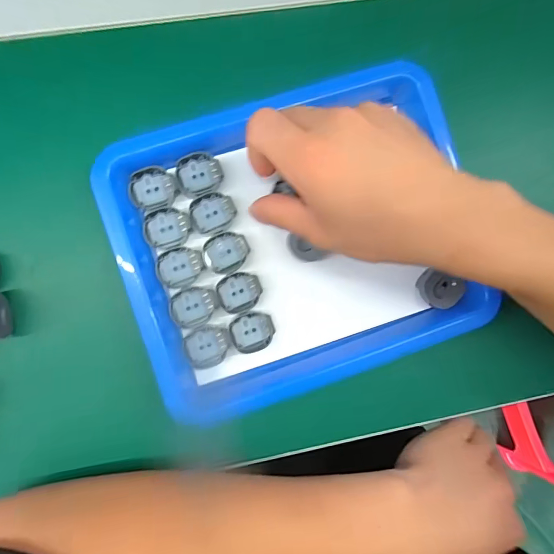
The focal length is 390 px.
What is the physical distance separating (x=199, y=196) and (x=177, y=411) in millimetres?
130

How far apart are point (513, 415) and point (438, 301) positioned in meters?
0.872

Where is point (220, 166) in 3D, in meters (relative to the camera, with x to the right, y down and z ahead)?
(-0.036, -0.070, 0.246)

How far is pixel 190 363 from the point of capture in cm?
24.3

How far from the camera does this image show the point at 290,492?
0.238 metres

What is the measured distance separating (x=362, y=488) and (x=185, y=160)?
226mm

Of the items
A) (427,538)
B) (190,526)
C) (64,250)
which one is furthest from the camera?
(64,250)

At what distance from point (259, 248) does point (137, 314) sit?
0.086m

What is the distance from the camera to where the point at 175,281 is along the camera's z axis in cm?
24.3

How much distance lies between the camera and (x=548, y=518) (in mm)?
1080

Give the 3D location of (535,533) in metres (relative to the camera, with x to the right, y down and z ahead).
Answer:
(0.696, 0.690, 1.097)

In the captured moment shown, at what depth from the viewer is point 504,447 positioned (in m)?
1.032

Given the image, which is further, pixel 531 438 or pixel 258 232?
pixel 531 438

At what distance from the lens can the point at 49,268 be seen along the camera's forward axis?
25.3 cm

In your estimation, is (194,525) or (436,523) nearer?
(194,525)

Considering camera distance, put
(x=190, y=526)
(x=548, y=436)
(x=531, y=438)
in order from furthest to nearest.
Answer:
(x=548, y=436), (x=531, y=438), (x=190, y=526)

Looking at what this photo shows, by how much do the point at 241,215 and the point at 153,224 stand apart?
0.056 metres

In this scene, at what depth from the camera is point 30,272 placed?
24.9cm

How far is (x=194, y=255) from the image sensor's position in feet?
0.791

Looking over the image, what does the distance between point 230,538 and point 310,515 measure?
0.047 m

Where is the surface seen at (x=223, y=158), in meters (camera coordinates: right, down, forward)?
(-0.034, -0.076, 0.246)

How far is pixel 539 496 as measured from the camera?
1.092 m
